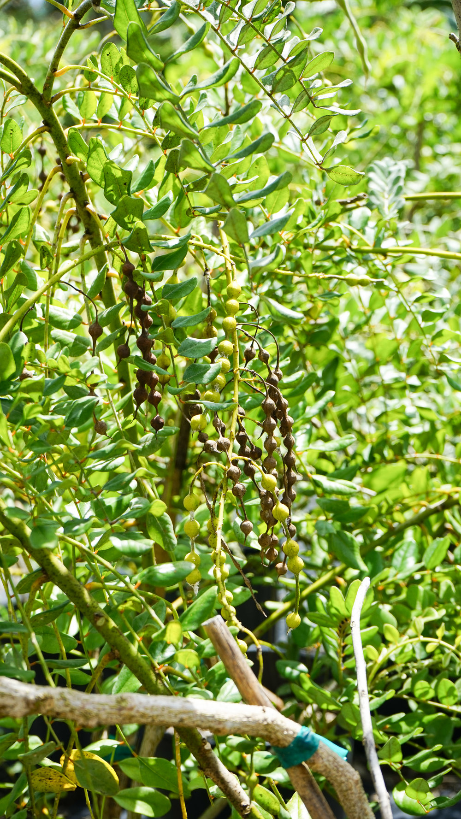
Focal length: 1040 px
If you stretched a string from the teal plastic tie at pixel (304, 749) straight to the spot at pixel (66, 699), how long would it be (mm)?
193 mm
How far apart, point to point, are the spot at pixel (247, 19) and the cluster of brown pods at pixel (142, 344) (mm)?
269 mm
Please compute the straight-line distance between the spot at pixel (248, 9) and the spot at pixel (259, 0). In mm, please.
13 mm
